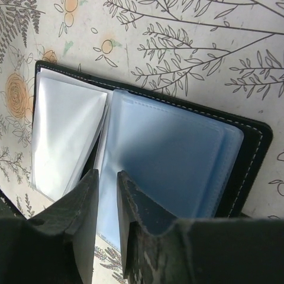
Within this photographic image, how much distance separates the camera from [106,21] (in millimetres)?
148

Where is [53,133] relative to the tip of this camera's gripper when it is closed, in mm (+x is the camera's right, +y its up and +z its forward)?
(-42, 26, 26)

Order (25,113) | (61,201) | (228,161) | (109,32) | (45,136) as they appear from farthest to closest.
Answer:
(25,113) → (45,136) → (109,32) → (228,161) → (61,201)

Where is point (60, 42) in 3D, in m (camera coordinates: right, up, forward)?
(-0.057, 0.069, 0.172)

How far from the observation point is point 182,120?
0.412 feet

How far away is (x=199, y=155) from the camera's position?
12.3 cm

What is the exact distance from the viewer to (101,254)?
0.600ft

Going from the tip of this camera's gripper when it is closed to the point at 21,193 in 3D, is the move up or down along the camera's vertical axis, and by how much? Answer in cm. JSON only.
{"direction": "down", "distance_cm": 3.1}

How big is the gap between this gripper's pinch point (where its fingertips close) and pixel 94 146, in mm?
23

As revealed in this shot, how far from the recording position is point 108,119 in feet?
0.493

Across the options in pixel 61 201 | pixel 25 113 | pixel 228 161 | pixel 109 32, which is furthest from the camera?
pixel 25 113

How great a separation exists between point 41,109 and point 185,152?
10.9cm

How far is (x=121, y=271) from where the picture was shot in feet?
0.571

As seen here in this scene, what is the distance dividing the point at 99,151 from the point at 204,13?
0.092 m

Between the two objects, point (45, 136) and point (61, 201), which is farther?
point (45, 136)

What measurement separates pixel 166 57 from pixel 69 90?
6.8 cm

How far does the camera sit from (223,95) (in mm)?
119

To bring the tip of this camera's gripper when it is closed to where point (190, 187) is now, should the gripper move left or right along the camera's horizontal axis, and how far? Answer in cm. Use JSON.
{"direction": "right", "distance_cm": 4.3}

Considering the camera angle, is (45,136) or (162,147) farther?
(45,136)

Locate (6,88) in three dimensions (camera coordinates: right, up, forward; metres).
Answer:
(-0.125, 0.050, 0.223)

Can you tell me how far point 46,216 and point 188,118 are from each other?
78 millimetres

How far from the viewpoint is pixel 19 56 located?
20.2cm

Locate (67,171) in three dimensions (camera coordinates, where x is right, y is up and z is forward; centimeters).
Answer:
(-5.2, -2.1, 17.3)

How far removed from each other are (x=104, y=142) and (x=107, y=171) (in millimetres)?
19

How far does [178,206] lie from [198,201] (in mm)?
11

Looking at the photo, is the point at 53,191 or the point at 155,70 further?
the point at 53,191

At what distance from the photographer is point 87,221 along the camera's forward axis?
0.315 feet
